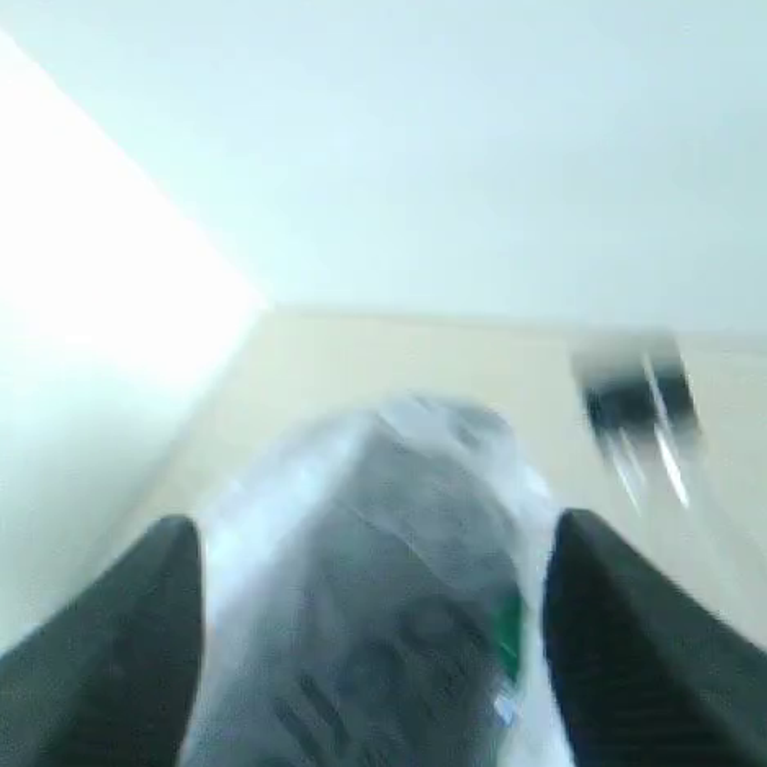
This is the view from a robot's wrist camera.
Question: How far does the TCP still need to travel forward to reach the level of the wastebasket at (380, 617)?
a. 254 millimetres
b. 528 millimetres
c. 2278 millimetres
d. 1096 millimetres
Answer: a

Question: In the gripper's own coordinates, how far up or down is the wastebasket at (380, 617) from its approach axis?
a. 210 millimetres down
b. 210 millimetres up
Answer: a

